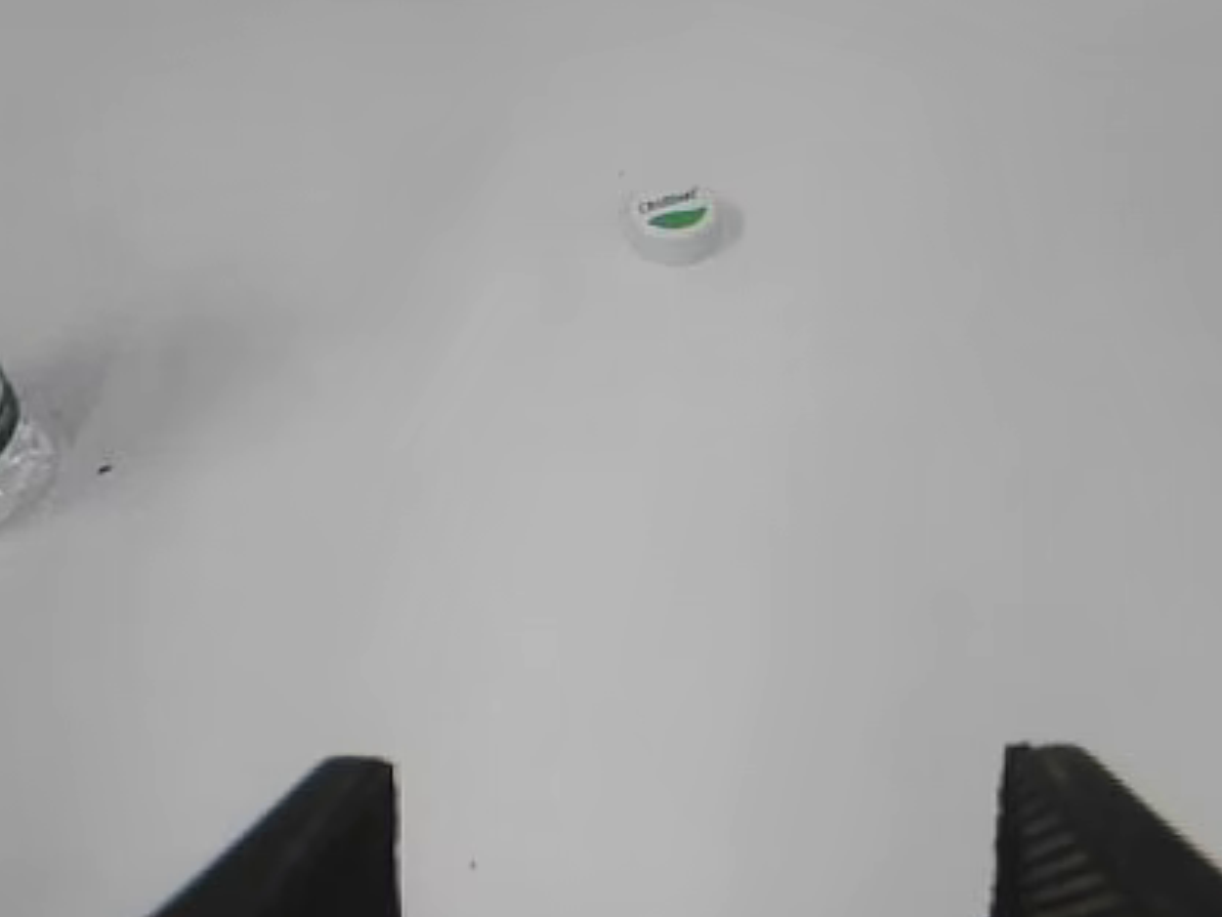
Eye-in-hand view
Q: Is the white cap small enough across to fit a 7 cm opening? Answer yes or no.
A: yes
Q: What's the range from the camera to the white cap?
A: 47.7 cm
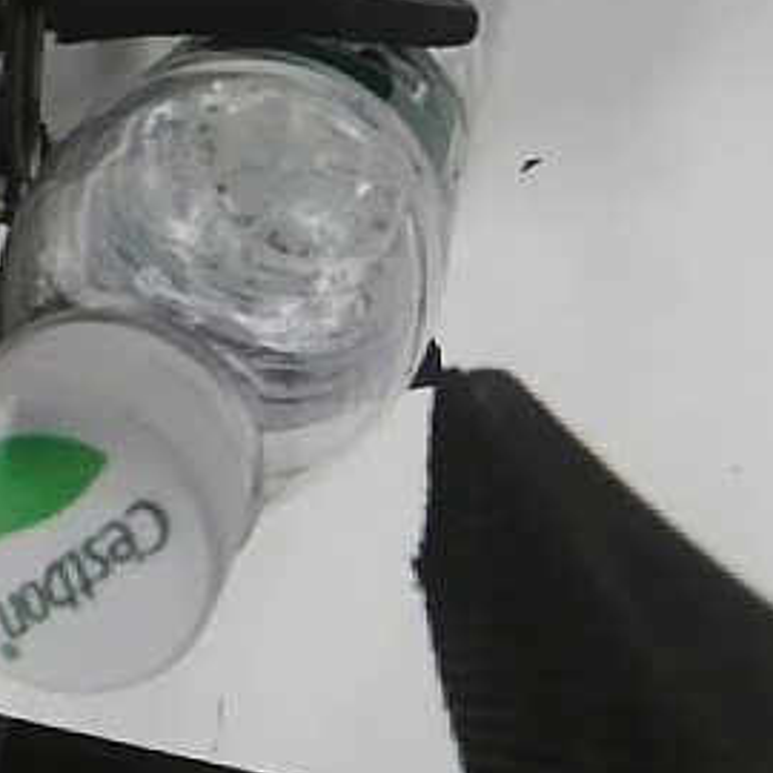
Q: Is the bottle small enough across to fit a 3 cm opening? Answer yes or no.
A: no
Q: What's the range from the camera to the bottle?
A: 18.9 cm
